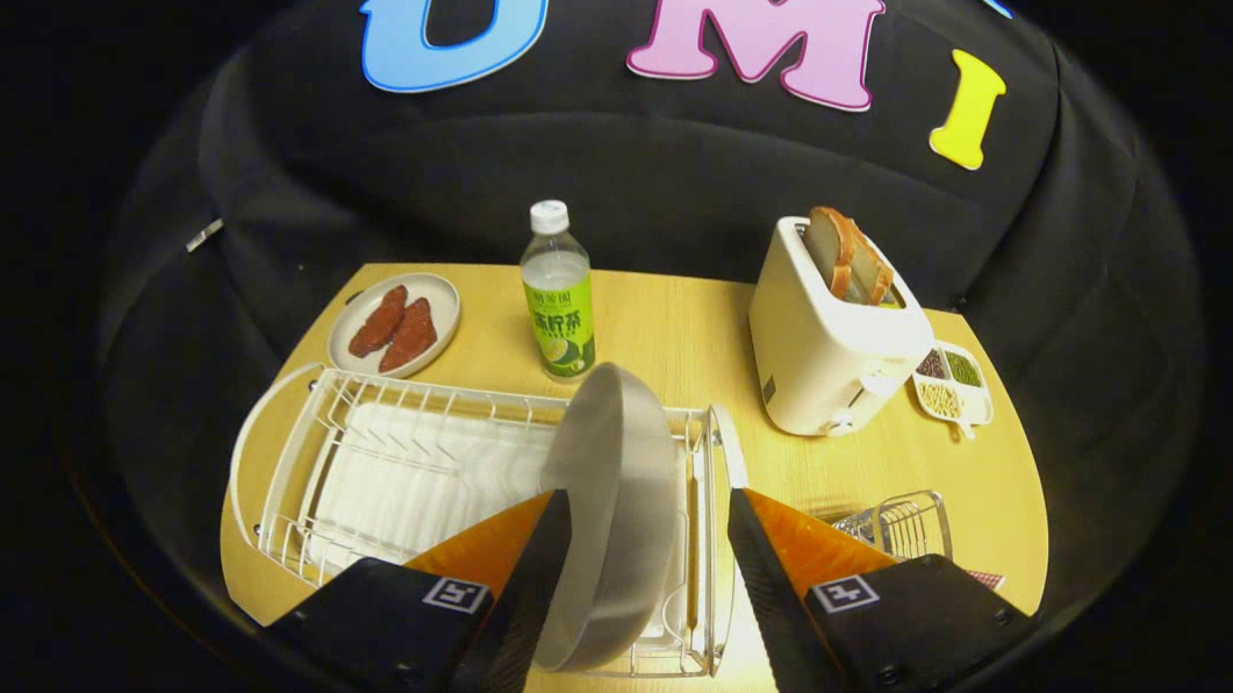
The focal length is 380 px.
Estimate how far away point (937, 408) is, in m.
0.356
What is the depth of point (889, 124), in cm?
37.8
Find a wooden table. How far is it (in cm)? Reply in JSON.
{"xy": [695, 321], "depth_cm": 45.1}
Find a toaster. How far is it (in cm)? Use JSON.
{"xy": [833, 338], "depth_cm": 26.0}
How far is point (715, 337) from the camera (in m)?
0.432
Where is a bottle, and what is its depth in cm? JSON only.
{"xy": [558, 292], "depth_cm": 28.1}
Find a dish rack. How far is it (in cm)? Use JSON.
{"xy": [367, 472], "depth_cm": 26.6}
